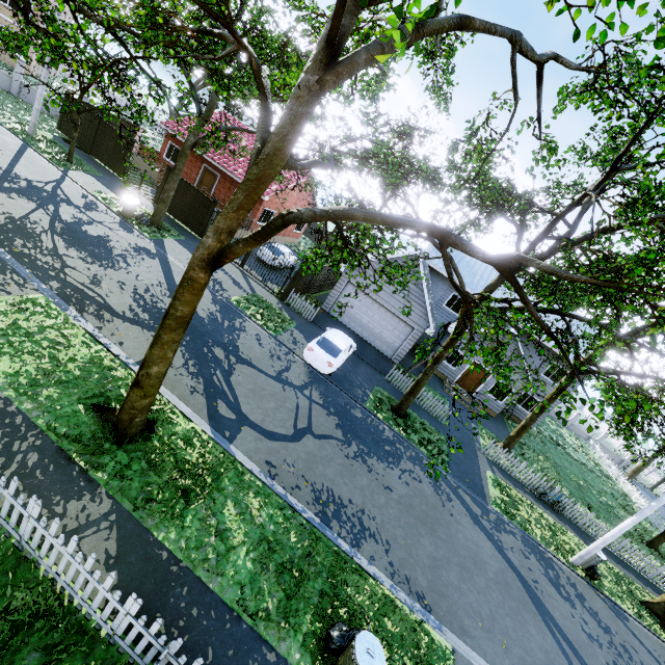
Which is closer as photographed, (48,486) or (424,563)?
(48,486)

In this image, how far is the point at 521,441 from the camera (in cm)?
2309

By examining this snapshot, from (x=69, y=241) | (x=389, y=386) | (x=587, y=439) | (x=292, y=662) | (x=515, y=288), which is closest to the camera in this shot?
(x=515, y=288)

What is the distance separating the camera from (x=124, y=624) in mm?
4684

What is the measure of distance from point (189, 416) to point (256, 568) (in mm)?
4206

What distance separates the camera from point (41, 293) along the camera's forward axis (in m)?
9.88

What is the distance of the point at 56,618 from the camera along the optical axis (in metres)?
4.76

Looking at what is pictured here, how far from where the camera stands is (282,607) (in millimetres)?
6539

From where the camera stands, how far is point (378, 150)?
8.97 m

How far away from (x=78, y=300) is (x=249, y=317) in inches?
272

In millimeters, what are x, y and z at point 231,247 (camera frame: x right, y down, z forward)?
(-1791, -1497, 5879)

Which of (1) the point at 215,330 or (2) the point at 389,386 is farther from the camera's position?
(2) the point at 389,386

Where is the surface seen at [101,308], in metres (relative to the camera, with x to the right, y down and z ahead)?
(-7.52, -0.79, 10.81)

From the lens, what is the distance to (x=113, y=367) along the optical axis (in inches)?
360

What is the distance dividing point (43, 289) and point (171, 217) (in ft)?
41.9

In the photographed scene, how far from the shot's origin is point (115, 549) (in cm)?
580

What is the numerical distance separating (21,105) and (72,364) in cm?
2647

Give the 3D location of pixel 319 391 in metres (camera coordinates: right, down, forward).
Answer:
(-0.56, 2.51, 14.21)

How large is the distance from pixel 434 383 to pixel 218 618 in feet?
64.3

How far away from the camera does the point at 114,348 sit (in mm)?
9758

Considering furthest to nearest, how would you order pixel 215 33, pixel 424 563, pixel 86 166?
1. pixel 86 166
2. pixel 424 563
3. pixel 215 33

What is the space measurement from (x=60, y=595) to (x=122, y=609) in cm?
117

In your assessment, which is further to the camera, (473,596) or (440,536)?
(440,536)
